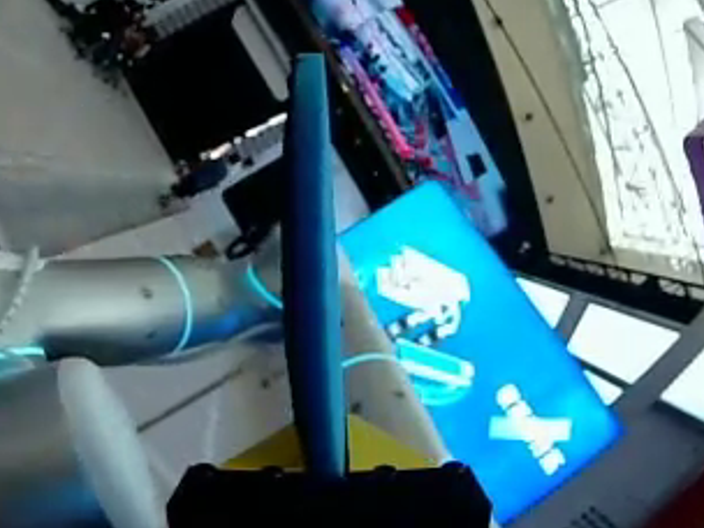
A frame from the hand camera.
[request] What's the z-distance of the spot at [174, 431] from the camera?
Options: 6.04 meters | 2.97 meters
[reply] 2.97 meters
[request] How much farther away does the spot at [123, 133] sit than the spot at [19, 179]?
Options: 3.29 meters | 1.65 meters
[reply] 3.29 meters
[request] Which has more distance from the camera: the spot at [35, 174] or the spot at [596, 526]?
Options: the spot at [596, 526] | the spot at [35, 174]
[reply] the spot at [35, 174]
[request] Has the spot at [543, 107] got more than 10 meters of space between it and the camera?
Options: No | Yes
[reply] No
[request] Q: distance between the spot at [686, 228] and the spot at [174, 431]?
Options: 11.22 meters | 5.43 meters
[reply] 5.43 meters
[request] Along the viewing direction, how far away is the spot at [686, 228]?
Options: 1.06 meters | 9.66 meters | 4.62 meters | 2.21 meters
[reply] 4.62 meters
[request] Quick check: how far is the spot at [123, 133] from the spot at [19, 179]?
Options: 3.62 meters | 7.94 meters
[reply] 3.62 meters
